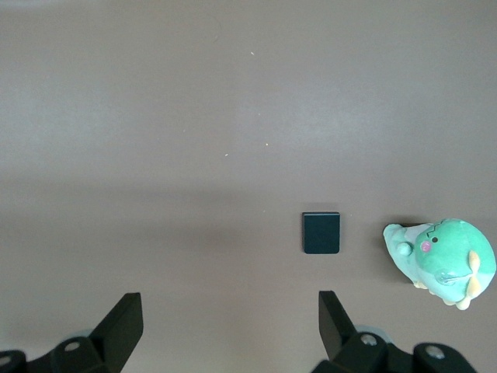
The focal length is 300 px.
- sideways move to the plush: right by 29 centimeters
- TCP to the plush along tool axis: 26 centimeters
